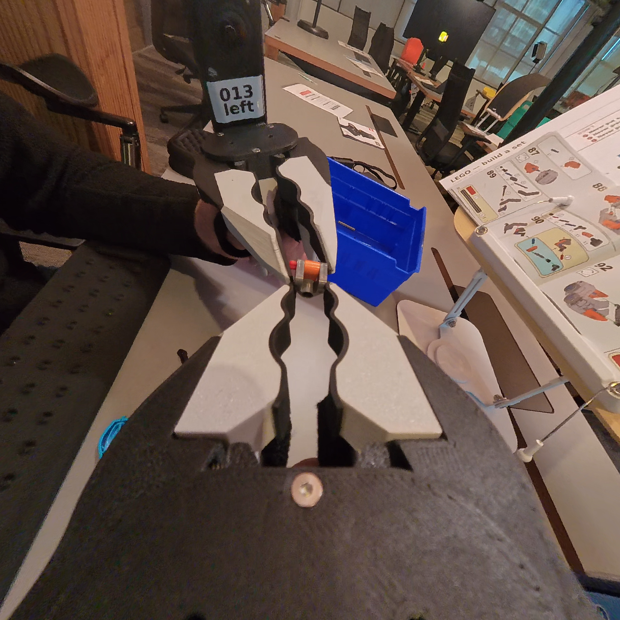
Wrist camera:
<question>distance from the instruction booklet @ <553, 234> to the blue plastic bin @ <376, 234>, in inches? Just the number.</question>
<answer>12.1</answer>
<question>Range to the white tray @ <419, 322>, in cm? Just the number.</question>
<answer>44.4</answer>
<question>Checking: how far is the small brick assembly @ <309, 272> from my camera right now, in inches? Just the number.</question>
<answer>5.4</answer>
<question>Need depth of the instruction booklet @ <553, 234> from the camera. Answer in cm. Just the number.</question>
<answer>27.5</answer>
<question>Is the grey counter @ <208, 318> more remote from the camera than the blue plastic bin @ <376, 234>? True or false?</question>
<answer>false</answer>
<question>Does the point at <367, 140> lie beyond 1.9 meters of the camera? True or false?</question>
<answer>false</answer>
